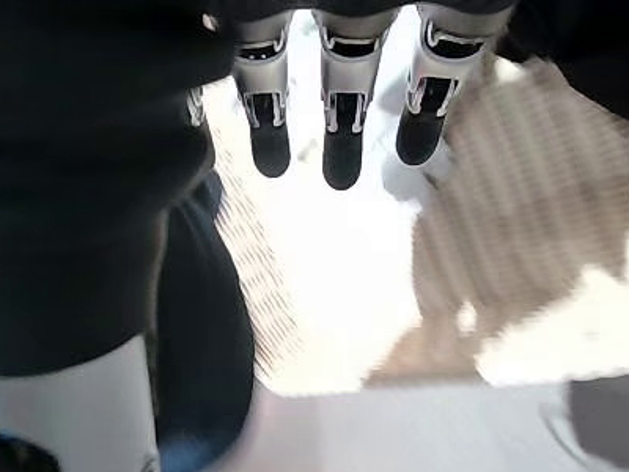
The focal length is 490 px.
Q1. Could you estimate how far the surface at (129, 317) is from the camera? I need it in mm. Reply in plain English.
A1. From the viewpoint of this photo, the surface at (129, 317) is 74mm away.

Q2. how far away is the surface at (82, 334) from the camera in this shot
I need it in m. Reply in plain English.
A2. From the lens, the surface at (82, 334) is about 0.070m away.

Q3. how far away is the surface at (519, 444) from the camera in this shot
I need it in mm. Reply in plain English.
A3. From the viewpoint of this photo, the surface at (519, 444) is 660mm away.

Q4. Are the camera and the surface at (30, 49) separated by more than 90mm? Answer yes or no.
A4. no

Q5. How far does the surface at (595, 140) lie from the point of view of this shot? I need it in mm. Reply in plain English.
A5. Relative to the camera, the surface at (595, 140) sits at a depth of 250mm.

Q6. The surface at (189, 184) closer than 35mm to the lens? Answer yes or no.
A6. no

